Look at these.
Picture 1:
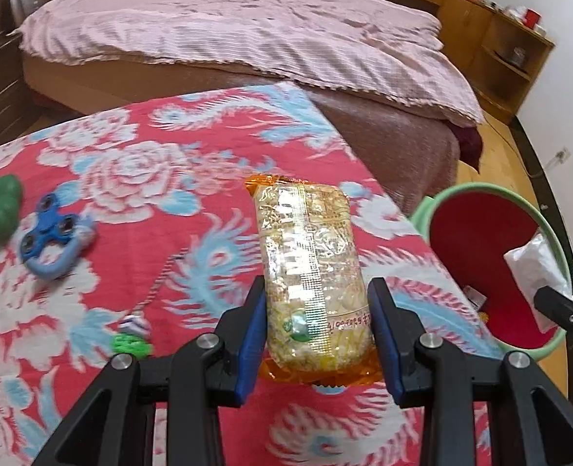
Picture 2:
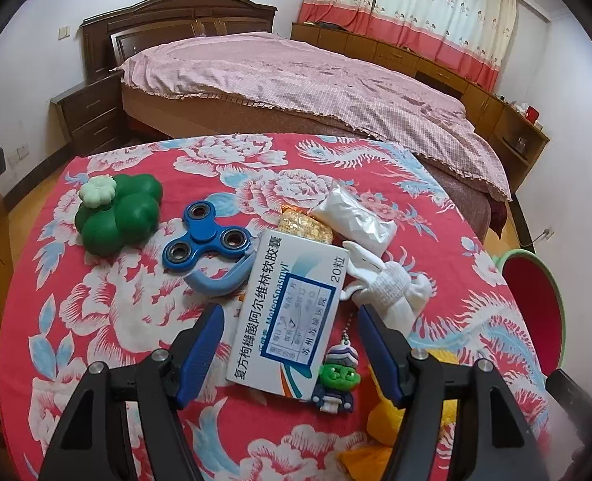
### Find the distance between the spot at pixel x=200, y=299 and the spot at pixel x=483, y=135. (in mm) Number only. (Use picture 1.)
2006

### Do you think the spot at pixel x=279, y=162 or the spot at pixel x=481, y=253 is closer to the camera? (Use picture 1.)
spot at pixel x=279, y=162

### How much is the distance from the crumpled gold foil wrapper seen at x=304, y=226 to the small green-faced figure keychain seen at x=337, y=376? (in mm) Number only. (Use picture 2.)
113

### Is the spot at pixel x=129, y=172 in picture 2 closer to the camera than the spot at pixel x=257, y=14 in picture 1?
yes

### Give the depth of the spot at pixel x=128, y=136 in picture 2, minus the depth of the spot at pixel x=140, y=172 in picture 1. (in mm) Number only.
912

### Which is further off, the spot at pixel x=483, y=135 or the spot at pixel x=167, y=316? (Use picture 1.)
spot at pixel x=483, y=135

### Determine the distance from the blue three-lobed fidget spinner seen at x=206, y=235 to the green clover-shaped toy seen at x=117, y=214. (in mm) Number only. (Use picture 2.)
82

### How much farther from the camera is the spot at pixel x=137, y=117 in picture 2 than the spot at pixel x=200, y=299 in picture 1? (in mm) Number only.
814

